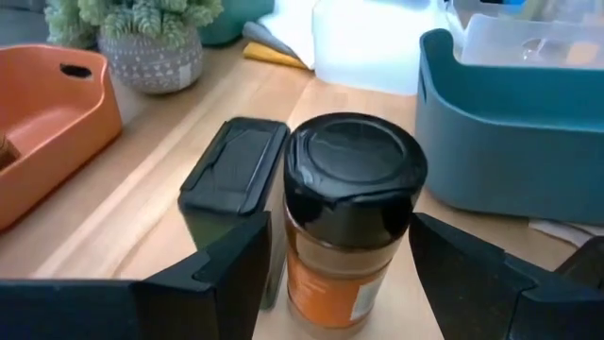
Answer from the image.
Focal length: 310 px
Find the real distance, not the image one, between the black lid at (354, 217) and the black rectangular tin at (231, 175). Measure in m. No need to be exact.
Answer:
about 0.05 m
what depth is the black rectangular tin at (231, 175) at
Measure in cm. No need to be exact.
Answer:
about 12 cm
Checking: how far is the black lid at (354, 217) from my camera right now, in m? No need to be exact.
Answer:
about 0.08 m
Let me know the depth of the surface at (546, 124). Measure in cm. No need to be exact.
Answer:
about 27 cm
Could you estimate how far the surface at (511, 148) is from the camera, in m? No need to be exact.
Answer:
about 0.16 m
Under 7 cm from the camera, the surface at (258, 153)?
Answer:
no
